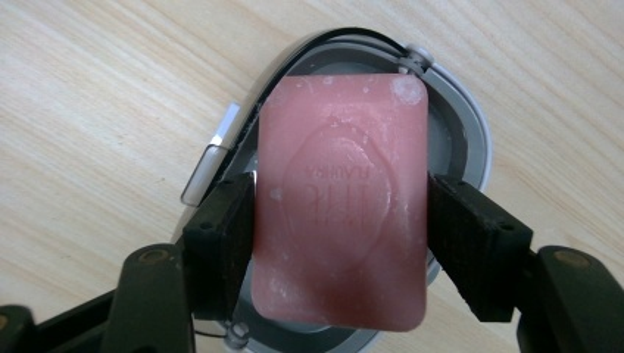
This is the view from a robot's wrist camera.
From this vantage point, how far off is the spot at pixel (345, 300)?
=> 8.6 centimetres
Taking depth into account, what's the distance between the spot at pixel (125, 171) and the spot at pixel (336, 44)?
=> 11.9 centimetres
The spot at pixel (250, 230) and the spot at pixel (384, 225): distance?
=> 3.7 centimetres
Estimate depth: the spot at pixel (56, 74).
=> 14.7 centimetres
